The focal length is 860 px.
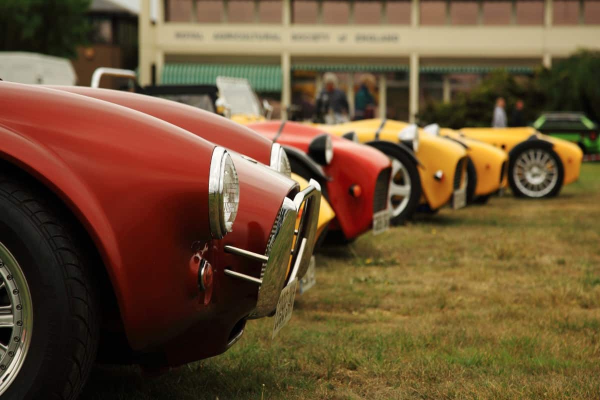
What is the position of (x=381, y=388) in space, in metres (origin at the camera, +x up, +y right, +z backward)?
(-0.74, 0.32, -3.36)

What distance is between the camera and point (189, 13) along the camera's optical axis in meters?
42.9

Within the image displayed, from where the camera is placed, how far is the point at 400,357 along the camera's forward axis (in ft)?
12.3

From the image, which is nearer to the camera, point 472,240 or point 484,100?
point 472,240

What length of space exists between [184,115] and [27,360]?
5.40 ft

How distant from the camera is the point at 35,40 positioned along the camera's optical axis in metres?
38.8

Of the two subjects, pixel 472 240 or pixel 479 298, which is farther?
pixel 472 240

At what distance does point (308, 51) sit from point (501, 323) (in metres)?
38.9

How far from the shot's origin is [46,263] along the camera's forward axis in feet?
7.85

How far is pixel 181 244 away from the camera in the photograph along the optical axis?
8.34 ft

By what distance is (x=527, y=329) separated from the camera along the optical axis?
4301 millimetres

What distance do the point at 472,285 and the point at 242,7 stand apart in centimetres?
3859

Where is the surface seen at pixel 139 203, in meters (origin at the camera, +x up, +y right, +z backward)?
(-0.01, -0.47, -2.51)

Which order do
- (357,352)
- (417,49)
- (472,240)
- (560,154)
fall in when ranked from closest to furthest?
(357,352) < (472,240) < (560,154) < (417,49)

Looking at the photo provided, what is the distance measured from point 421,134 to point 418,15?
3504 cm

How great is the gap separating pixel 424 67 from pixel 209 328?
41.1 m

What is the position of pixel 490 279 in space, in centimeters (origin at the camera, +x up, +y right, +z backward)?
(-53, 128, -577)

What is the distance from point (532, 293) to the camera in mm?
5258

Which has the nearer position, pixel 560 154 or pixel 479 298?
pixel 479 298

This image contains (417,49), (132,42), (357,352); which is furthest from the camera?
(132,42)

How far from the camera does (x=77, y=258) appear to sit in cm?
245

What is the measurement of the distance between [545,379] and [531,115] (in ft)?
100

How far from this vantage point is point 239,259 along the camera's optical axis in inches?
106
